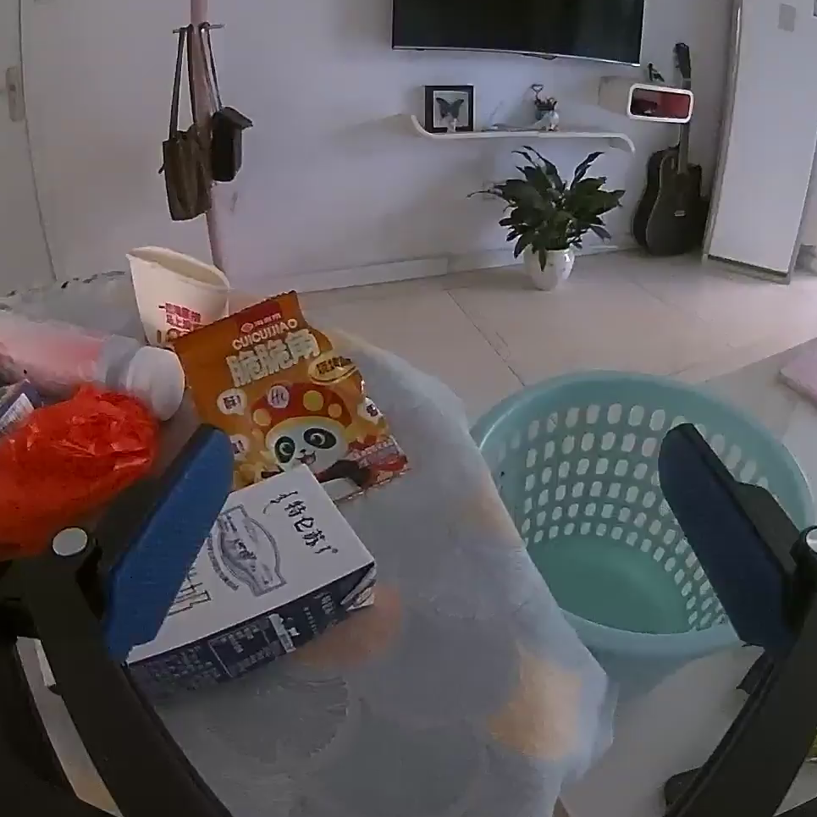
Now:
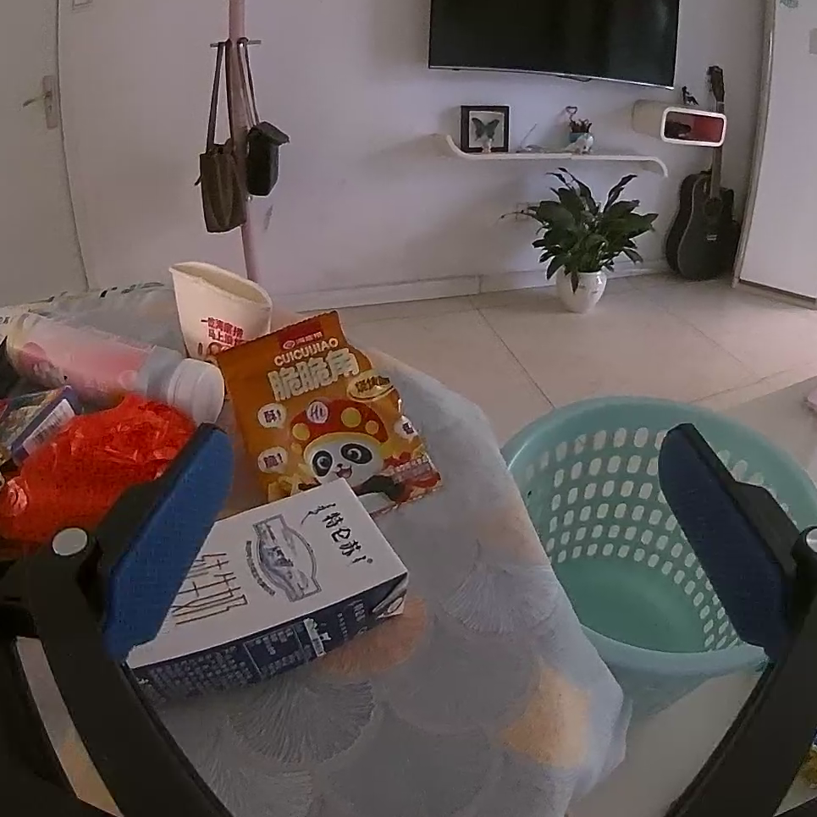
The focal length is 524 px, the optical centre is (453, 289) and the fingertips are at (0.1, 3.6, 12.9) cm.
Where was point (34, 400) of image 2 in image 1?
out of view
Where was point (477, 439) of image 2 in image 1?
[447, 420]
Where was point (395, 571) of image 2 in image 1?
[362, 561]
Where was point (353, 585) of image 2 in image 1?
[319, 577]
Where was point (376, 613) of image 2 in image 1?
[345, 605]
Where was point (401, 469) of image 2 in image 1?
[366, 453]
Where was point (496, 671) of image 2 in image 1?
[477, 659]
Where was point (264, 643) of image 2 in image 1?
[230, 641]
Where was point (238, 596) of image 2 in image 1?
[200, 592]
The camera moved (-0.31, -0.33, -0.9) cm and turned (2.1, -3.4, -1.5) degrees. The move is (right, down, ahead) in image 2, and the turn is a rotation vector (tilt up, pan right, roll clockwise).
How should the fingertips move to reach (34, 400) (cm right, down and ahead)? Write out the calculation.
Same point in image 1: out of view, so can't triangulate
Depth by eye: about 21.1 cm
Right of the camera: about -22.8 cm
Down from the camera: about 6.1 cm
From the fingertips = (right, down, depth) - fingertips = (-22.8, 6.1, 21.1) - (0.1, 3.6, 12.9) = (-22.9, 2.5, 8.2) cm
Between the fingers? no
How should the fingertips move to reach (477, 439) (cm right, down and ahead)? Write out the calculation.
Same point in image 1: (447, 420)
Lens distortion: small
Without the rotation = (447, 420) rotated by (-2.1, 3.4, 1.5) degrees = (474, 441)
Disparity in x = 474 - 477 = -3 px, too small to triangulate
Depth by eye: about 28.7 cm
Right of the camera: about 1.4 cm
Down from the camera: about 8.5 cm
From the fingertips = (right, down, depth) - fingertips = (1.4, 8.5, 28.7) - (0.1, 3.6, 12.9) = (1.3, 4.9, 15.8) cm
Between the fingers? no
